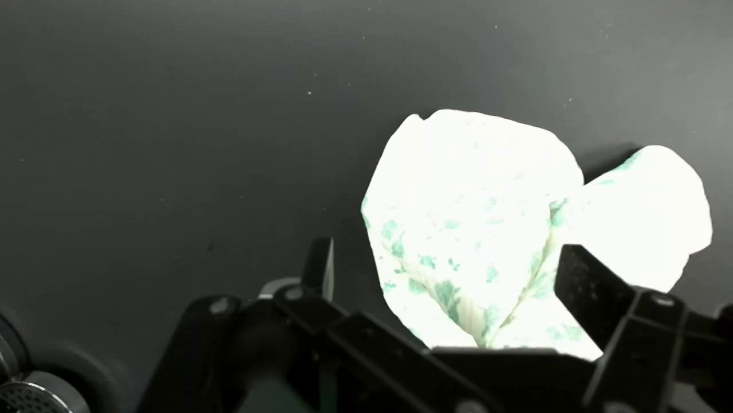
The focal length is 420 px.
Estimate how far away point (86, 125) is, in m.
0.323
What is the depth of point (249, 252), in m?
0.337
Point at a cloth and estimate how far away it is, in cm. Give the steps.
Pixel: (479, 201)
Edges: (362, 213), (681, 271)
Apparent span = √((681 - 362)² + (271 - 213)²) = 324 px
True span ≈ 22.2 cm
Depth = focal length × true span / apparent span = 420 × 22.2 / 324 = 28.8 cm
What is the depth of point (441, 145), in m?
0.291
